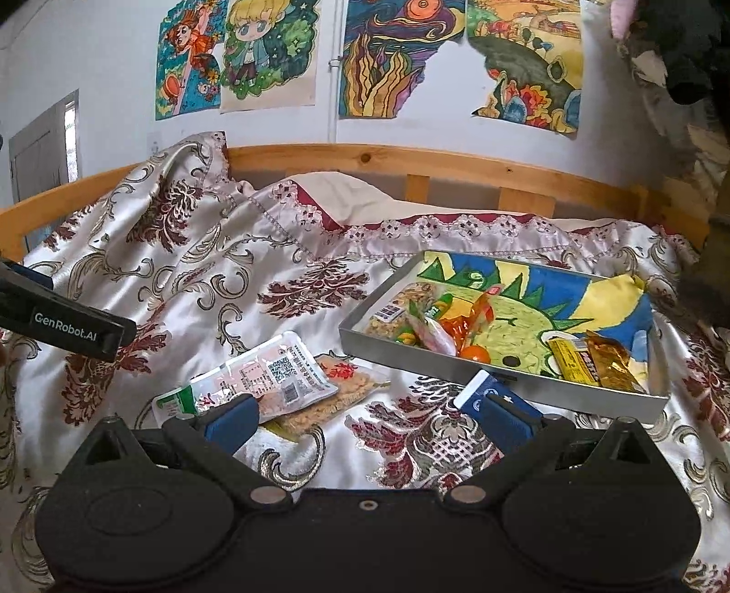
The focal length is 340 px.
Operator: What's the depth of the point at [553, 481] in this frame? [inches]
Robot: 2.2
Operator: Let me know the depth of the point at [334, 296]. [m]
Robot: 0.451
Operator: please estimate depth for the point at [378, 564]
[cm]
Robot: 4.0
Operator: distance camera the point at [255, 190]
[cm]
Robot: 64.3
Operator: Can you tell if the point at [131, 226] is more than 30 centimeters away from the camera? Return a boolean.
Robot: True
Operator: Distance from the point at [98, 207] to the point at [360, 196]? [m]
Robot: 0.489
